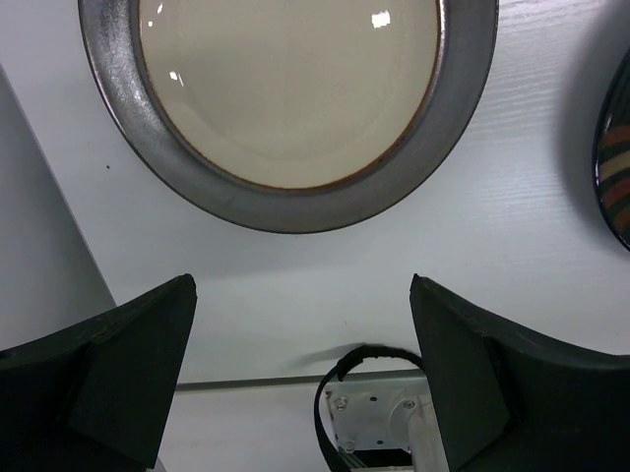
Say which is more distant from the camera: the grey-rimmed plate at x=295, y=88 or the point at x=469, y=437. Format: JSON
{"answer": "grey-rimmed plate at x=295, y=88"}

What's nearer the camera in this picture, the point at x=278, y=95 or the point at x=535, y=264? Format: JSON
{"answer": "point at x=278, y=95"}

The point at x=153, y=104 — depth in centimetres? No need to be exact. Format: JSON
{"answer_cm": 24}

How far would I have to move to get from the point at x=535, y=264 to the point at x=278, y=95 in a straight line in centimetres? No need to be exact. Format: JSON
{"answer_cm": 22}

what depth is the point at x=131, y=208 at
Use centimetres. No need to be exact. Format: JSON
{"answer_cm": 29}

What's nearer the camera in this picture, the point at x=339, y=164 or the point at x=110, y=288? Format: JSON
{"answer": "point at x=339, y=164"}

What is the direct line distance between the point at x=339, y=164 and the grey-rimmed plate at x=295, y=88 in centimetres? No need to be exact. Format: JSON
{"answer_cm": 5}

